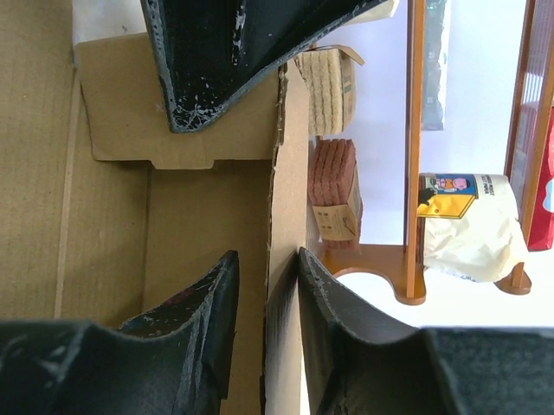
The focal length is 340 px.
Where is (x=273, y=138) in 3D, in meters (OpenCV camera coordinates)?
(-0.001, -0.026, 0.125)

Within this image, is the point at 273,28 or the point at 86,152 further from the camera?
the point at 86,152

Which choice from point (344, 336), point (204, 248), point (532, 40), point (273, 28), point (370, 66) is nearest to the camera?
point (344, 336)

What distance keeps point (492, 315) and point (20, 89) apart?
837 mm

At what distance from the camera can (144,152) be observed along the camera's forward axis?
0.144 meters

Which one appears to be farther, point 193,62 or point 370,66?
point 370,66

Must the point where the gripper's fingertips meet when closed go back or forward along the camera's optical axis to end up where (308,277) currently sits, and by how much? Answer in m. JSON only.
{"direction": "back", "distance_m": 0.038}

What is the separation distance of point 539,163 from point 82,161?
459 millimetres

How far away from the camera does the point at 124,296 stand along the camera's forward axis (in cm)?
17.1

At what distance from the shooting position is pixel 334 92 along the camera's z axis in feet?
1.326

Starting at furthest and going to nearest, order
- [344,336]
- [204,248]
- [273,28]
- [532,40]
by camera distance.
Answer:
1. [532,40]
2. [204,248]
3. [273,28]
4. [344,336]

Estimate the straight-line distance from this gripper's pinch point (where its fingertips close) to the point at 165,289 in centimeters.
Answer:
7.1

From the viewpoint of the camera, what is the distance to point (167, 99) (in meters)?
0.115

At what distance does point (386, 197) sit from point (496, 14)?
1.160 feet

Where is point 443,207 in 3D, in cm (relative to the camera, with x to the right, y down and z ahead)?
(20.5, -0.4, 41.6)

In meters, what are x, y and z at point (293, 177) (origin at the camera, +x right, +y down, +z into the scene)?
(0.007, -0.014, 0.142)

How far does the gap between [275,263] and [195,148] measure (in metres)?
0.057

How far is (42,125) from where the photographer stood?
0.131 m

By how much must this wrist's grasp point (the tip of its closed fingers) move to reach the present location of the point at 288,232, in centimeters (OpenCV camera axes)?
(0.8, -1.1, -1.4)

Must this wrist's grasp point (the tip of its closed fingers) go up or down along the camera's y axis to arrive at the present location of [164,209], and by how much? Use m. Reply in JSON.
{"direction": "up", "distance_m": 0.021}

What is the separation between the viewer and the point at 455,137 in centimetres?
60.6

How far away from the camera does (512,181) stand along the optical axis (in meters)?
0.460

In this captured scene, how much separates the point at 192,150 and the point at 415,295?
40.7cm

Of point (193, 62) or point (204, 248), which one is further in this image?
point (204, 248)

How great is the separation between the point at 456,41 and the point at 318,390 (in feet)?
2.104

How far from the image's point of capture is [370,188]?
708 millimetres

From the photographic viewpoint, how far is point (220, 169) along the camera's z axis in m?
0.174
